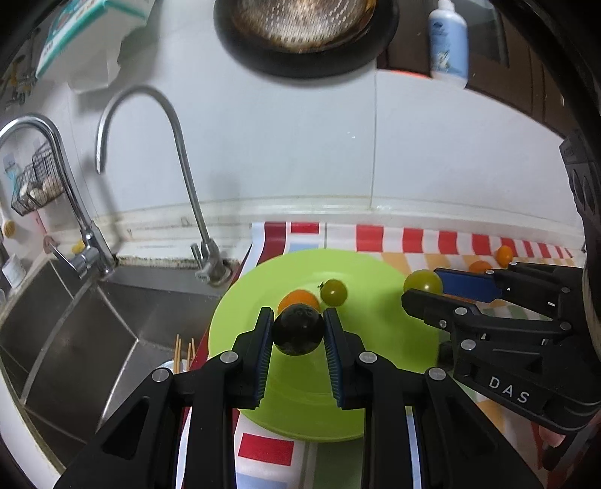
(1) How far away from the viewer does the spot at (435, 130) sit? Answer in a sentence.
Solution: By my estimate, the spot at (435, 130) is 9.5 in from the camera.
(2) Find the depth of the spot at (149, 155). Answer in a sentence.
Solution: The distance between the lens and the spot at (149, 155) is 12.0 in.
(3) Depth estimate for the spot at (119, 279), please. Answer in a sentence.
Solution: From the lens, the spot at (119, 279) is about 13.0 in away.
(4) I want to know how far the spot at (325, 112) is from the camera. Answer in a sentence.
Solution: In camera coordinates, the spot at (325, 112) has a depth of 10.0 in.
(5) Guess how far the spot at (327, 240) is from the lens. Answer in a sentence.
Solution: The spot at (327, 240) appears at a camera distance of 13.2 in.
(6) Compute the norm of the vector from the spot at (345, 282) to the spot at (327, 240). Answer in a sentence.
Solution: The straight-line distance between the spot at (345, 282) and the spot at (327, 240) is 3.5 in.
